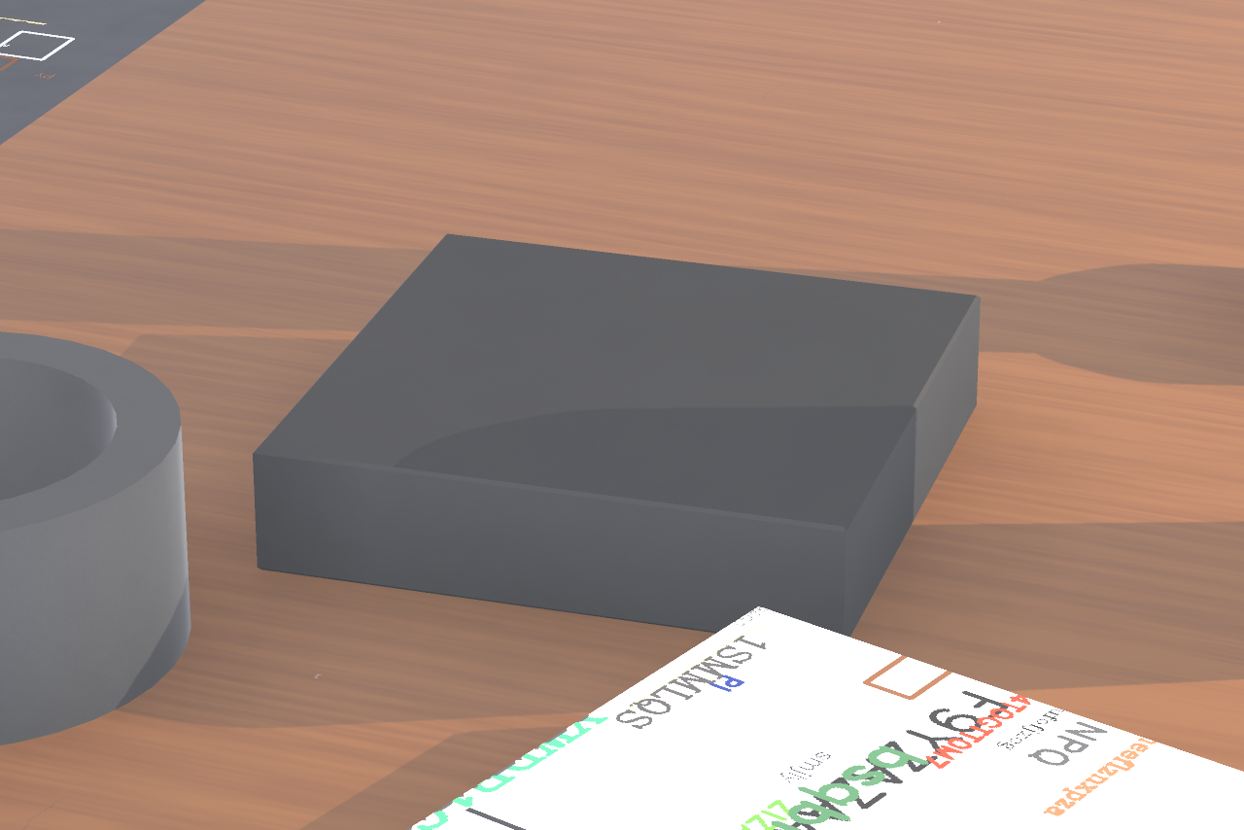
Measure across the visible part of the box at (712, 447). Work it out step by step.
Physical size ≈ 14.6 cm
Edges: (299, 400), (938, 474)
Apparent size = sqrt((938 - 299)^2 + (474 - 400)^2) = 643 px
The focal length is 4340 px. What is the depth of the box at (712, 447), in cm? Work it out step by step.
Depth = focal length * physical size / apparent size = 4340 * 14.6 / 643 = 98.5 cm
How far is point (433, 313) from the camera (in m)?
1.00
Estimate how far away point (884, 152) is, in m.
1.18
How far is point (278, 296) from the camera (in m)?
1.09
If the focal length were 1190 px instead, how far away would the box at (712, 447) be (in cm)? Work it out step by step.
Depth = focal length * physical size / apparent size = 1190 * 14.6 / 643 = 27.0 cm
